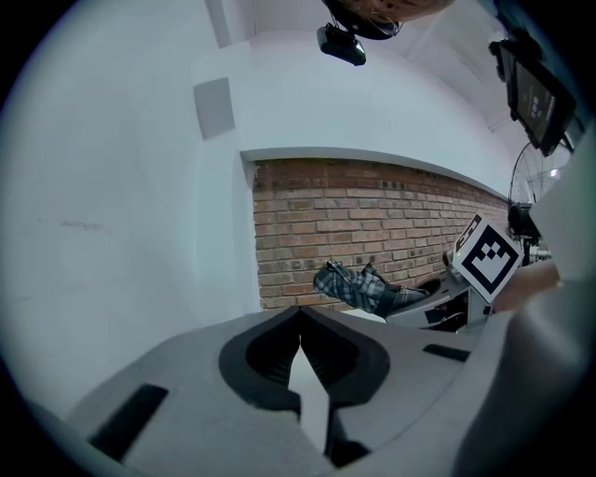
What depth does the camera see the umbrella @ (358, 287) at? 21.1 cm
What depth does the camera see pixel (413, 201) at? 71.8 cm
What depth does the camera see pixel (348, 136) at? 55.2 cm
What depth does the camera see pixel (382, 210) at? 70.2 cm
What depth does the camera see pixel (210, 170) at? 46.2 cm
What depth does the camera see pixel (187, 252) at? 39.9 cm
